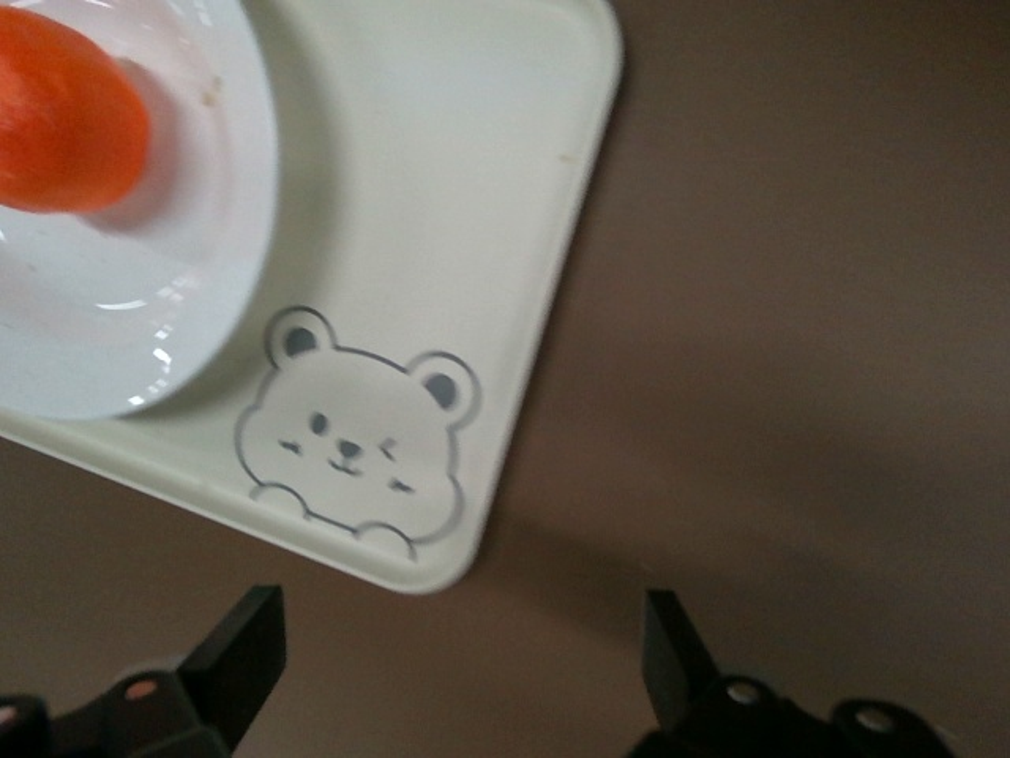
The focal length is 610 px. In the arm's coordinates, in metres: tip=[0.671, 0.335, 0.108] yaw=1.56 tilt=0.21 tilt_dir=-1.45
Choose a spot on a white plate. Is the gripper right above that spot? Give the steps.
White plate: at (123, 296)
Where the gripper would land: (532, 481)
Error right in the image ≈ -0.195 m
Error up in the image ≈ 0.084 m
Image right, in the arm's axes = (cos(yaw), sin(yaw)) = (cos(1.56), sin(1.56)) = (0.011, 1.000)
Image up, in the arm's axes = (-sin(yaw), cos(yaw)) = (-1.000, 0.011)
Move = error right × image right + error up × image up = -0.195 × (0.011, 1.000) + 0.084 × (-1.000, 0.011) = (-0.086, -0.194) m
Target = tip + move = (0.671, 0.335) + (-0.086, -0.194) = (0.585, 0.141) m
Length of the move = √((-0.086)² + (-0.194)²) = 0.212 m
Lined up (within 0.02 m)? 0.212 ≥ 0.02, so no
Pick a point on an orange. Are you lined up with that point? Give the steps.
Orange: at (74, 125)
Where the gripper would land: (532, 481)
Error right in the image ≈ -0.168 m
Error up in the image ≈ 0.148 m
Image right, in the arm's axes = (cos(yaw), sin(yaw)) = (cos(1.56), sin(1.56)) = (0.011, 1.000)
Image up, in the arm's axes = (-sin(yaw), cos(yaw)) = (-1.000, 0.011)
Move = error right × image right + error up × image up = -0.168 × (0.011, 1.000) + 0.148 × (-1.000, 0.011) = (-0.150, -0.166) m
Target = tip + move = (0.671, 0.335) + (-0.150, -0.166) = (0.521, 0.169) m
Length of the move = √((-0.150)² + (-0.166)²) = 0.224 m
Lined up (within 0.02 m)? 0.224 ≥ 0.02, so no
